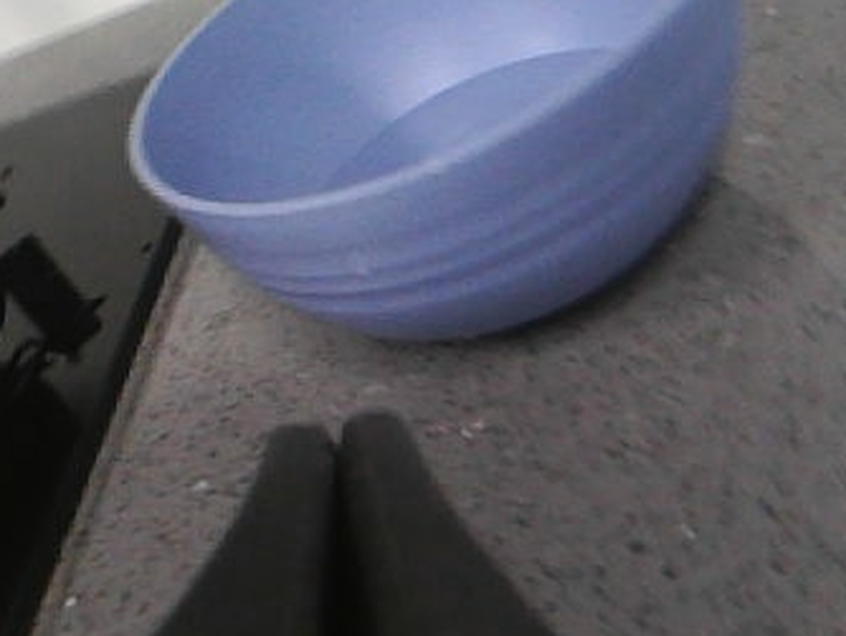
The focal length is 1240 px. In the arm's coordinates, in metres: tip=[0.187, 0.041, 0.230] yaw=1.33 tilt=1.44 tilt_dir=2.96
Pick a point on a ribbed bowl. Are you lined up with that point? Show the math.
Ribbed bowl: at (457, 110)
Going straight down, the gripper lands: below the picture
Gap right in the picture: about -0.001 m
Gap up in the picture: about 0.226 m
Picture right, in the arm's axes = (cos(yaw), sin(yaw)) = (cos(1.33), sin(1.33)) = (0.238, 0.971)
Picture up, in the arm's axes = (-sin(yaw), cos(yaw)) = (-0.971, 0.238)
Move = gap right * picture right + gap up * picture up = -0.001 * (0.238, 0.971) + 0.226 * (-0.971, 0.238) = (-0.220, 0.053) m
New position = tip + move = (0.187, 0.041) + (-0.220, 0.053) = (-0.033, 0.094) m
Length of the move = sqrt((-0.220)^2 + 0.053^2) = 0.226 m
Lined up (within 0.02 m)? 0.226 >= 0.02, so no
